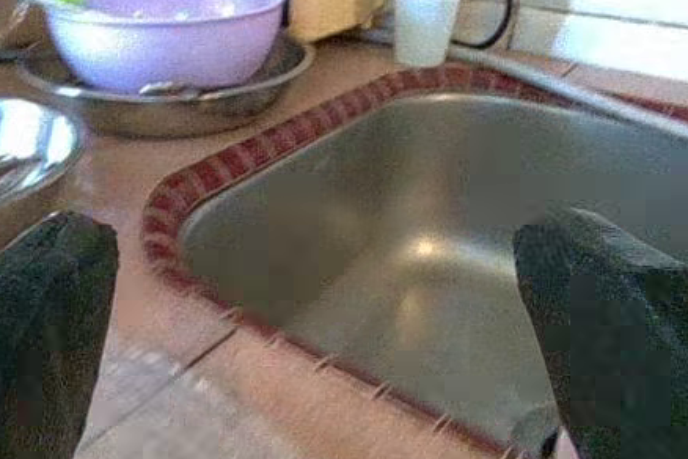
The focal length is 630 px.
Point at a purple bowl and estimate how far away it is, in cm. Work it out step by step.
Location: (203, 33)
Edges: (53, 39), (279, 26)
Size in pixels = √((279 - 53)² + (39 - 26)²) = 226 px
Actual size ≈ 12.7 cm
Distance = focal length × actual size / size in pixels = 630 × 12.7 / 226 = 35.4 cm
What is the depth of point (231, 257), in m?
0.325
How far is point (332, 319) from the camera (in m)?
0.423
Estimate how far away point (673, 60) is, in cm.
44.8
